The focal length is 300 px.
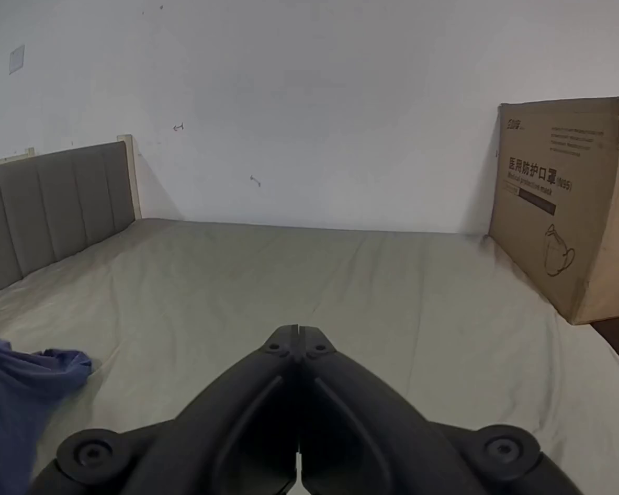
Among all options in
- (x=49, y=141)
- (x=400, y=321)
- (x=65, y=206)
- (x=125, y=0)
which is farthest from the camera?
(x=49, y=141)

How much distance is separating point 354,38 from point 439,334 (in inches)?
37.17

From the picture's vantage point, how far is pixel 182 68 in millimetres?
962

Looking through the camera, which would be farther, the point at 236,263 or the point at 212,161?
the point at 212,161

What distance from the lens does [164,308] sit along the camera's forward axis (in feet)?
1.975

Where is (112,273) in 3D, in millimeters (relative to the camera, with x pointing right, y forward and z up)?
(-554, 727, -91)

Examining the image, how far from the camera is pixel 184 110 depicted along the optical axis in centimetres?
103.2

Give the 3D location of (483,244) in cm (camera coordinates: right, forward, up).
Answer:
(61.5, 94.6, -0.5)

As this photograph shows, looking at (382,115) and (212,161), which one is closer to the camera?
(382,115)

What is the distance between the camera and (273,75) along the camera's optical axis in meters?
0.939

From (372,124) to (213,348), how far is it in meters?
0.862

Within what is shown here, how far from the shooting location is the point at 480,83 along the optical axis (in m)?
0.843

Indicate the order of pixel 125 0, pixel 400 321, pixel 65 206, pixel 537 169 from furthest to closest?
pixel 125 0
pixel 65 206
pixel 537 169
pixel 400 321

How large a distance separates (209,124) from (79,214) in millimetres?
607

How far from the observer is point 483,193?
1004 millimetres

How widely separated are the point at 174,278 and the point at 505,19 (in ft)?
4.621

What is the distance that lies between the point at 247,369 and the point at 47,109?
1.906 m

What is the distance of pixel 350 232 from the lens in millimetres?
1062

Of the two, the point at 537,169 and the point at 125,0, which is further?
the point at 125,0

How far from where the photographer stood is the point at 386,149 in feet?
3.266

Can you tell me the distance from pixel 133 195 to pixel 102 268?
55.1 cm

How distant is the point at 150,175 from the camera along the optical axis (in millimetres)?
1165

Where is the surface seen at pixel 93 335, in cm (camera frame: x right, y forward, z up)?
(-42.8, 48.7, -19.5)
